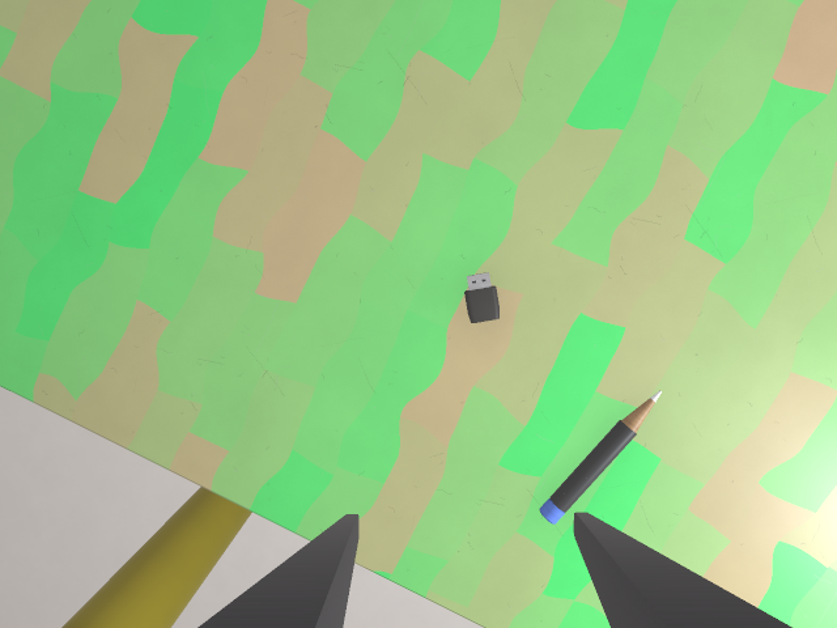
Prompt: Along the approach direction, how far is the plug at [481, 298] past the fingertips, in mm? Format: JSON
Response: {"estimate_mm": 211}

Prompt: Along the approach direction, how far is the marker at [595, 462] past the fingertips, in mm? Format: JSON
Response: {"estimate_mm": 205}

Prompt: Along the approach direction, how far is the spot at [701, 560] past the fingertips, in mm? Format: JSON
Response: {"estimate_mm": 216}

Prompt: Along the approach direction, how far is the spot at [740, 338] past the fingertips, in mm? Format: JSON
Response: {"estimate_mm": 214}

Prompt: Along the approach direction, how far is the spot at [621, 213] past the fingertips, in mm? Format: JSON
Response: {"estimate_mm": 215}

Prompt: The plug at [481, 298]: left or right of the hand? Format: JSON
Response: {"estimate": "right"}

